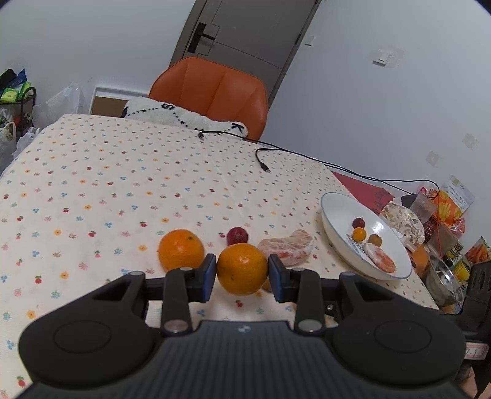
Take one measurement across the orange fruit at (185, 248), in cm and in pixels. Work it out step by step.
True size: about 4.0 cm
Opposite edges: (157, 252), (203, 246)
Size in the image = sqrt((203 - 157)^2 + (252 - 246)^2) = 46 px
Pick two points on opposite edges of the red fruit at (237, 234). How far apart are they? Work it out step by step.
True size: about 2.3 cm
Opposite edges: (226, 237), (247, 233)
Size in the image = sqrt((247 - 226)^2 + (237 - 233)^2) = 21 px
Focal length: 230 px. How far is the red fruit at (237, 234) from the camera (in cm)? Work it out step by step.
Depth = focal length * true size / size in the image = 230 * 2.3 / 21 = 25.2 cm
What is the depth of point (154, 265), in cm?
19.1
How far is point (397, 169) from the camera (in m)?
0.87
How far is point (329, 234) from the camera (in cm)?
31.4
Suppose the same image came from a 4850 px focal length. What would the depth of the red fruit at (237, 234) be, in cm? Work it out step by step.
Depth = focal length * true size / size in the image = 4850 * 2.3 / 21 = 531.2 cm
